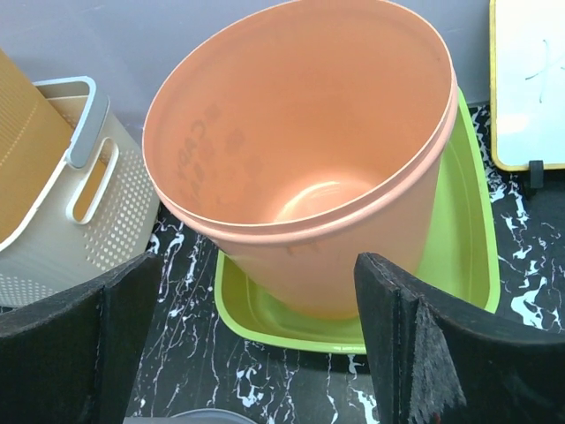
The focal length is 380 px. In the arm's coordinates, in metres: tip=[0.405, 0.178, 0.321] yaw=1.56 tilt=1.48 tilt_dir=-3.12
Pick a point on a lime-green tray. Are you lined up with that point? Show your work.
Lime-green tray: pixel (460, 256)
Going straight down, the gripper lands at: (358, 392)
Error right in the image ≈ 0.130 m
Error up in the image ≈ 0.127 m
Image right, in the arm's axes = (cos(yaw), sin(yaw)) = (cos(1.56), sin(1.56)) = (0.011, 1.000)
Image up, in the arm's axes = (-sin(yaw), cos(yaw)) = (-1.000, 0.011)
Move = error right × image right + error up × image up = 0.130 × (0.011, 1.000) + 0.127 × (-1.000, 0.011) = (-0.126, 0.131) m
Target = tip + move = (0.405, 0.178) + (-0.126, 0.131) = (0.279, 0.309) m
Length of the move = √((-0.126)² + 0.131²) = 0.182 m
Lined up (within 0.02 m)? 0.182 ≥ 0.02, so no
